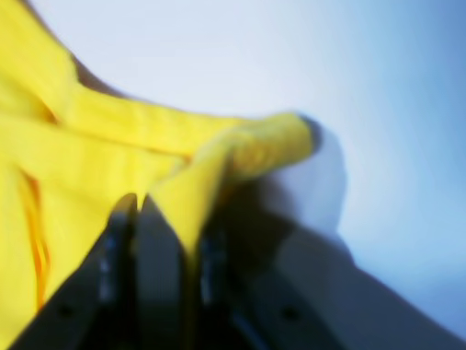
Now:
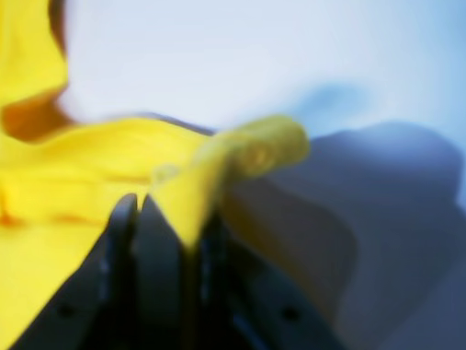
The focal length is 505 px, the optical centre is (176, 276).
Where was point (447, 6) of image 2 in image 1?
out of view
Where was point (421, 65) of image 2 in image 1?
out of view
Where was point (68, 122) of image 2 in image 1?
hidden
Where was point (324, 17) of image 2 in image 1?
out of view
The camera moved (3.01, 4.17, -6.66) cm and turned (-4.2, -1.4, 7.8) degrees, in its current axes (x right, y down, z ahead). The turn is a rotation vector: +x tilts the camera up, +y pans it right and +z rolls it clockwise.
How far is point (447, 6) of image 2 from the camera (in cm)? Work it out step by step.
Match in image 1: out of view, so can't triangulate
Estimated depth ≈ 9.3 cm
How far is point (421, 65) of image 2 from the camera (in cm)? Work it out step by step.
Match in image 1: out of view, so can't triangulate
Estimated depth ≈ 9.8 cm
